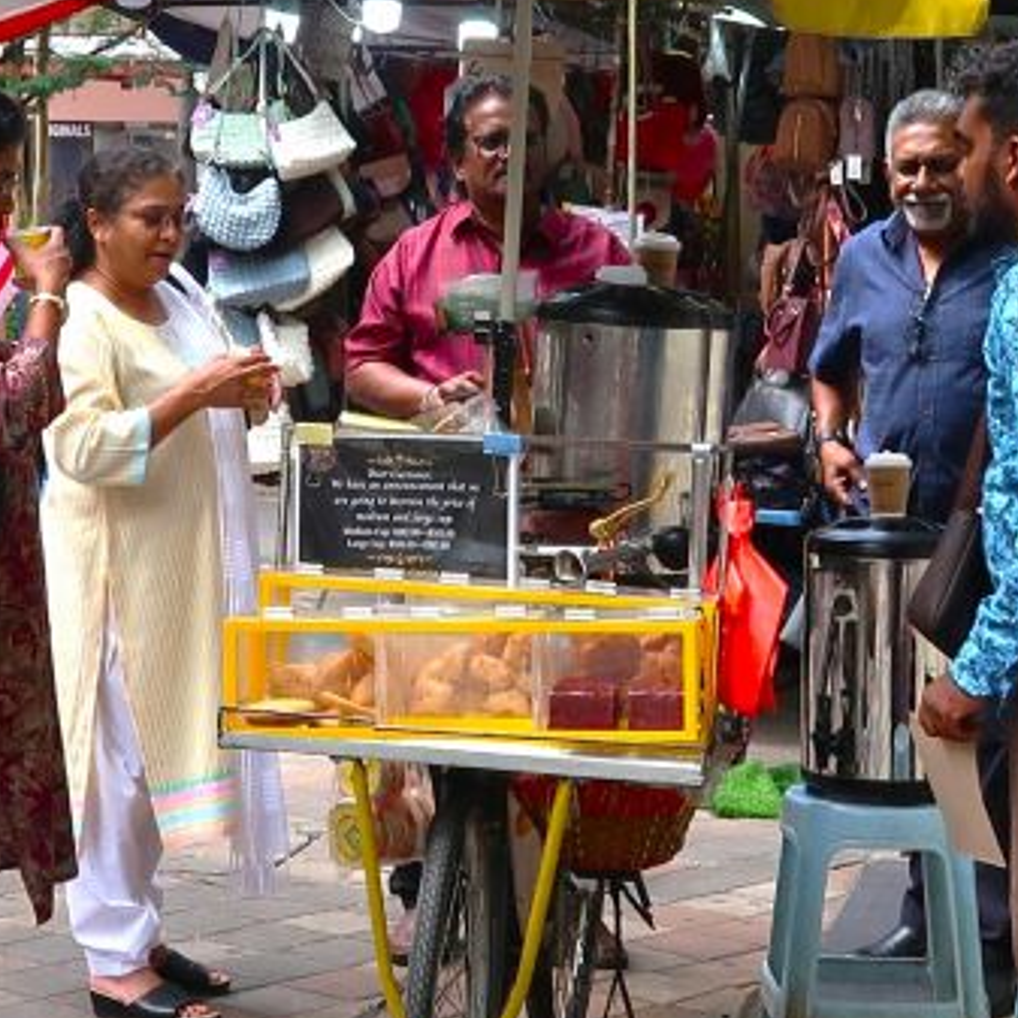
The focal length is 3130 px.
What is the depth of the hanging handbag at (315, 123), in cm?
893.8
